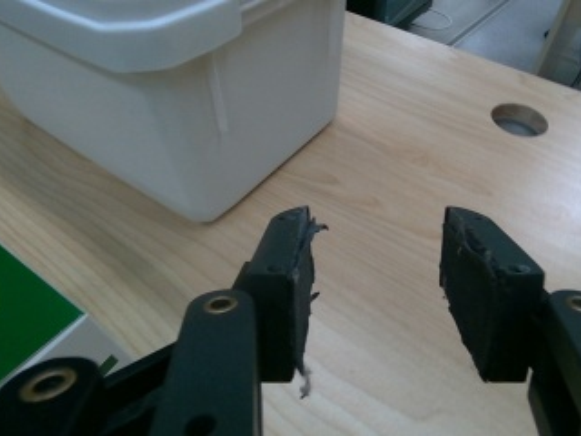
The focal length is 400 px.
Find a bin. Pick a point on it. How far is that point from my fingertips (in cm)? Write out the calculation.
Where the fingertips would meet: at (376, 248), depth ≈ 11.2 cm
Bin: at (162, 100), depth ≈ 17.6 cm
Forward = object depth - fingertip depth = 17.6 - 11.2 = 6.4 cm
Right of the fingertips ≈ -9.1 cm
Down from the fingertips ≈ -6.1 cm
Straight-line distance = √(forward² + right² + down²) = √(6.4² + (-9.1)² + (-6.1)²) = 12.7 cm
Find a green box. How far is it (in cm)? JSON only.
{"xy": [6, 307], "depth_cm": 13.5}
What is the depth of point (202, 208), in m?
0.238
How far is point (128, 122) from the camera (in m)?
0.200
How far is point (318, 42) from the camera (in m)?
0.251
